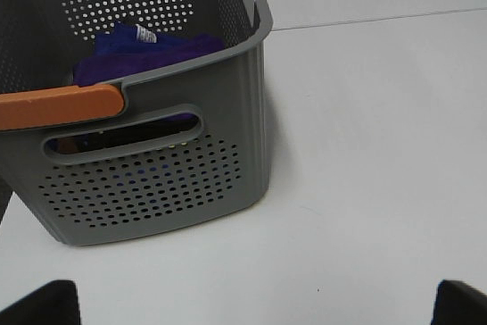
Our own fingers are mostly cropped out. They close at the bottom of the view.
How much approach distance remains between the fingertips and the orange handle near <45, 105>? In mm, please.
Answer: 191 millimetres along the approach axis.
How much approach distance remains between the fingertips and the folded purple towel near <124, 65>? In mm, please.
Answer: 423 millimetres along the approach axis.
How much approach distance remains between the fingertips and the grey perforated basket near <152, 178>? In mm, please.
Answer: 254 millimetres along the approach axis.
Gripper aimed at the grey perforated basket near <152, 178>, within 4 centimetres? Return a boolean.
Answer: False
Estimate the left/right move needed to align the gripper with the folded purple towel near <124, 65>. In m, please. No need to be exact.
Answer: 0.15 metres left, approximately.
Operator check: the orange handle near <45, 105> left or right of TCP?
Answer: Going by the photo, left.
